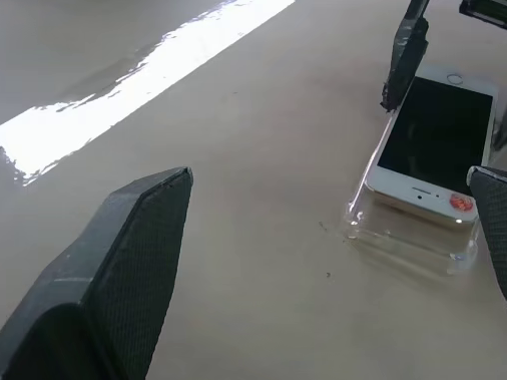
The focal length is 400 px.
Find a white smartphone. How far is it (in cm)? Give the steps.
Location: (438, 135)
Endpoints: (388, 126), (487, 160)
Apparent size = √((487 - 388)² + (160 - 126)²) = 105 px
Real size ≈ 5.5 cm
Distance = focal length · real size / apparent size = 400 · 5.5 / 105 = 21.0 cm
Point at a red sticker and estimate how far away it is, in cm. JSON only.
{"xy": [460, 202], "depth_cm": 18.7}
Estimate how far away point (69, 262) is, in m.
0.061
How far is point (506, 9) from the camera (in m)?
0.221
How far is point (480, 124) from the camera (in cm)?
22.4
